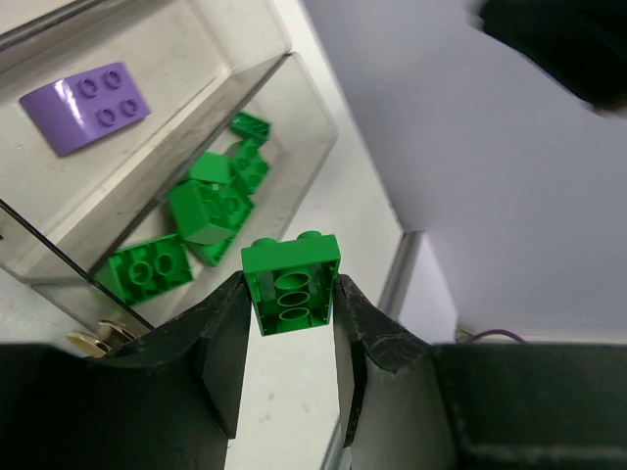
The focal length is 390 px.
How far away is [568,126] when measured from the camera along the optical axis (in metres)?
0.460

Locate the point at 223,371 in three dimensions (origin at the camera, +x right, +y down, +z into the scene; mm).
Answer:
(-21, 34, 98)

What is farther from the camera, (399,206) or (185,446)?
(399,206)

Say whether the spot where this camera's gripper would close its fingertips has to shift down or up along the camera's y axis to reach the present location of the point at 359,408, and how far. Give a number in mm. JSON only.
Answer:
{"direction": "down", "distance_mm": 17}

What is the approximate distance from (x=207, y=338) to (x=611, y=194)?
591mm

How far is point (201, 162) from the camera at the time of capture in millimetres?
241

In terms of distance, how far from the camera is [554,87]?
436 millimetres

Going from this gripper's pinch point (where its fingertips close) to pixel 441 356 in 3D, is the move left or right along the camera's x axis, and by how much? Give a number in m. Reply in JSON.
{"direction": "right", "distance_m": 0.019}

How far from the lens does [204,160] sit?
243 millimetres

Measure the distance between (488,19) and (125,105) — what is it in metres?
0.187

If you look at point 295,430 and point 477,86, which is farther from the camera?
point 477,86

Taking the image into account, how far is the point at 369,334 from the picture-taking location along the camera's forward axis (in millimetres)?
86

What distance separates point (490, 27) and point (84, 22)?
0.214m

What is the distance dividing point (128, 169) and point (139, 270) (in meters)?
0.066

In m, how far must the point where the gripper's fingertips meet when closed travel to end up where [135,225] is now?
0.079

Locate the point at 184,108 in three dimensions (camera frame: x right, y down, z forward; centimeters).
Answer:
(-8.7, -9.3, 27.4)

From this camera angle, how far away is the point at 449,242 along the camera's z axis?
64.7 cm

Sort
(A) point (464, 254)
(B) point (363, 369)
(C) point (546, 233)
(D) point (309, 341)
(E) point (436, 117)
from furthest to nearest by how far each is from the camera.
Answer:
(A) point (464, 254) → (C) point (546, 233) → (E) point (436, 117) → (D) point (309, 341) → (B) point (363, 369)

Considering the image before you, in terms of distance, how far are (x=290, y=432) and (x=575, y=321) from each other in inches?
22.66

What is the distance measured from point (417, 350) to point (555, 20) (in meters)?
0.160

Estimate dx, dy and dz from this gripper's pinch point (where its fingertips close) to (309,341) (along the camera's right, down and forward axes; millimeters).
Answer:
(8, 82, 220)

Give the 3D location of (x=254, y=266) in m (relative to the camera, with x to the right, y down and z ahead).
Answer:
(-0.017, 0.009, 0.123)

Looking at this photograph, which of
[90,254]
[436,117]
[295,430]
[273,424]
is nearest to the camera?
[90,254]

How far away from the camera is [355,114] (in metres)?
0.538

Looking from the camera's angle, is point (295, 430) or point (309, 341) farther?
point (309, 341)

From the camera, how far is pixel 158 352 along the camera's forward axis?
7.2 centimetres

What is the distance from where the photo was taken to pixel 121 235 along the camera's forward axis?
0.550 feet
